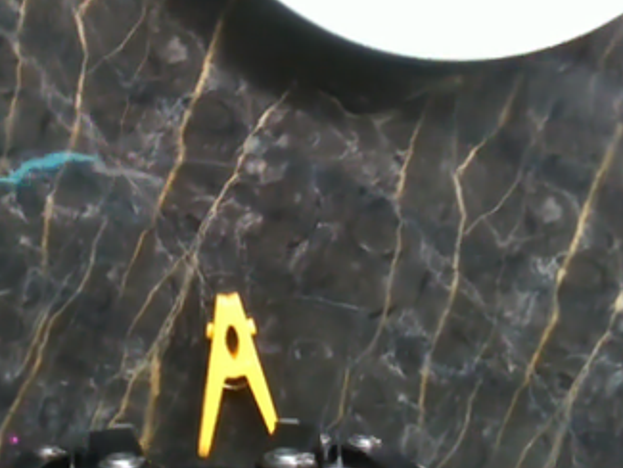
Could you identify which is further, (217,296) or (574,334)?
(574,334)

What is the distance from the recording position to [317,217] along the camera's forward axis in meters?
0.318

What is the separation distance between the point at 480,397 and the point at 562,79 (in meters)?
0.121

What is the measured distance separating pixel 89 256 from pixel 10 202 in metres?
0.034

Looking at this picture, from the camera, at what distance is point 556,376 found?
335 mm

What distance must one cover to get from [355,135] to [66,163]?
0.347 ft

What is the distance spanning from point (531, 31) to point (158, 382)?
0.178m

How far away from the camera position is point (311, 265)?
0.319 m

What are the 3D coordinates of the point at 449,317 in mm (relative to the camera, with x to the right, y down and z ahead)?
(50, 30, 327)

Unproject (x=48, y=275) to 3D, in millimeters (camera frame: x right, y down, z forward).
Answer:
(-94, 15, 304)

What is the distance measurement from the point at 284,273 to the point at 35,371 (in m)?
0.097

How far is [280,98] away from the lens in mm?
314

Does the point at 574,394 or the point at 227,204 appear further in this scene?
the point at 574,394

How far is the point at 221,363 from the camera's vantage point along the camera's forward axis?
30.5 cm

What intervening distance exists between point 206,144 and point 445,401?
0.129 m

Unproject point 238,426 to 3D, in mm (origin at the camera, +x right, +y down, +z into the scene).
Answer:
(-27, 70, 318)

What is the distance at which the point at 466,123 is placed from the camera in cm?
32.4

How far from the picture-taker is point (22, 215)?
0.990ft

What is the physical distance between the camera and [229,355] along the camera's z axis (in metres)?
0.306

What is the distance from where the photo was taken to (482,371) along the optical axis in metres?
0.330

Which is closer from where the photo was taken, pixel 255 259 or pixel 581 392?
pixel 255 259
